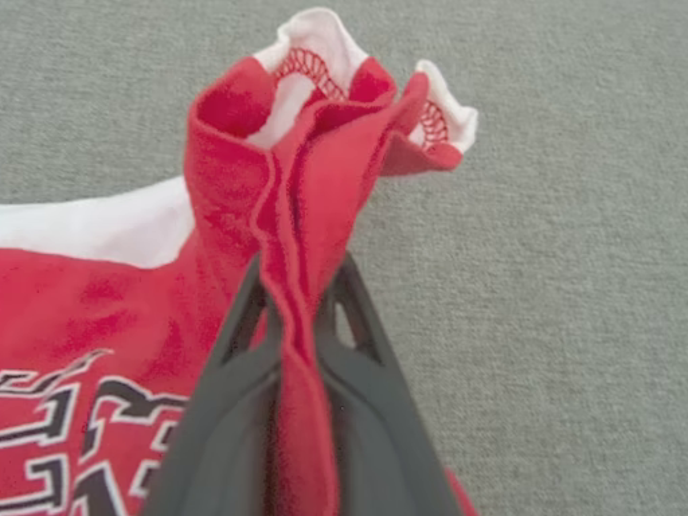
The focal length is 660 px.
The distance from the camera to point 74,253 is 0.184 m.
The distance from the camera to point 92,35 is 0.243 m.
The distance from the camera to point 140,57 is 0.240 m.
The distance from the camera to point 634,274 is 0.217 m.
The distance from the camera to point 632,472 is 0.183 m.
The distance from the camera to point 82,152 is 0.211 m.
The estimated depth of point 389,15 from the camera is 0.274 m.
